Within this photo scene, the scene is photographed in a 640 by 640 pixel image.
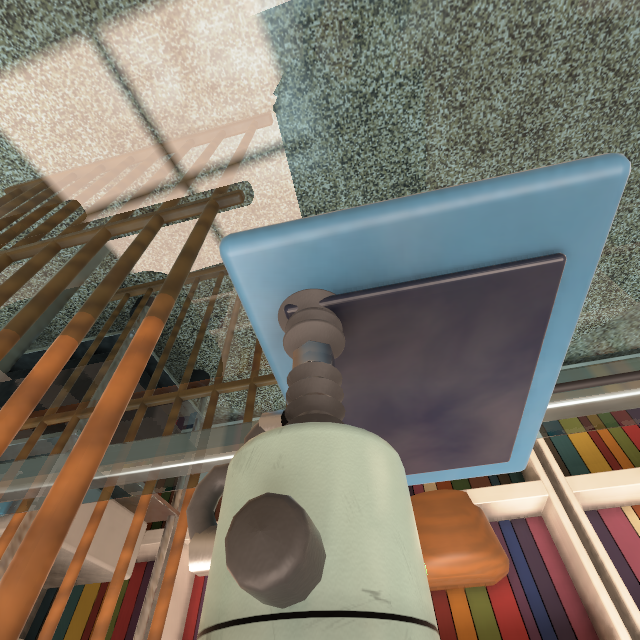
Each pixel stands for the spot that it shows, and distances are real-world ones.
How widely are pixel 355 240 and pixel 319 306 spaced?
24mm

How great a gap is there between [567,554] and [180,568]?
1230 millimetres

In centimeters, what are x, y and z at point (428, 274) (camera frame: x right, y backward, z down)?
(3.5, -11.5, -1.5)

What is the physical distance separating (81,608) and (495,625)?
1408 mm

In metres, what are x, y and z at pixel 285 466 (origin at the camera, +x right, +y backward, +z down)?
(-0.006, -0.064, 0.026)

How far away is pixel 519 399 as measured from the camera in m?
0.155

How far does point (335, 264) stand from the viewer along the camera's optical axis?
11.2cm

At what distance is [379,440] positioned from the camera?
73 millimetres

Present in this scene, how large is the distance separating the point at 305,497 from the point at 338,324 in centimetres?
6.5

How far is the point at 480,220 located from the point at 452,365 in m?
0.058

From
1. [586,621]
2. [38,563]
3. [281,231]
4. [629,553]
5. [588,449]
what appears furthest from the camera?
[588,449]

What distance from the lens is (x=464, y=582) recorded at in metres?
1.054

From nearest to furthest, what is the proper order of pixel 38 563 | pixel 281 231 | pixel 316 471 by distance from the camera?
pixel 316 471 < pixel 281 231 < pixel 38 563

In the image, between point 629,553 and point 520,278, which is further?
point 629,553

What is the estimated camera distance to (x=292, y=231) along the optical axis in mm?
106

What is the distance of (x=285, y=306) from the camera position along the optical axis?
11.9 centimetres

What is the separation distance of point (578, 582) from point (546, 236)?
4.463 feet

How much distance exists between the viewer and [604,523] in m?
1.131

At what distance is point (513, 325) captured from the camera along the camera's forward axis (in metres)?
0.126

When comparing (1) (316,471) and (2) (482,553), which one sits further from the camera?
(2) (482,553)

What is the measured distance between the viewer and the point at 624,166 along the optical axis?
3.78 inches

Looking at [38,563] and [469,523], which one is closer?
[38,563]

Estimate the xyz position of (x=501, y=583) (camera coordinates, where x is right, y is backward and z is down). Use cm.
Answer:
(54.6, -107.8, 79.2)
